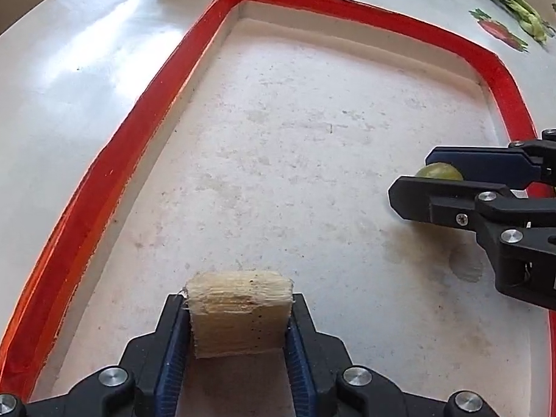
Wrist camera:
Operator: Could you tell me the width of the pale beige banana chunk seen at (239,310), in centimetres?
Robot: 2.9 centimetres
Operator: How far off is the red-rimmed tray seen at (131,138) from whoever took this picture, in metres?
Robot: 0.148 metres
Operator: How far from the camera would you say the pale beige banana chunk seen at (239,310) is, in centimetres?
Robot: 10.1 centimetres
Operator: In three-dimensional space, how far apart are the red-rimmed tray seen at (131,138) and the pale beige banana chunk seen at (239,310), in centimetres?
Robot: 8.5 centimetres
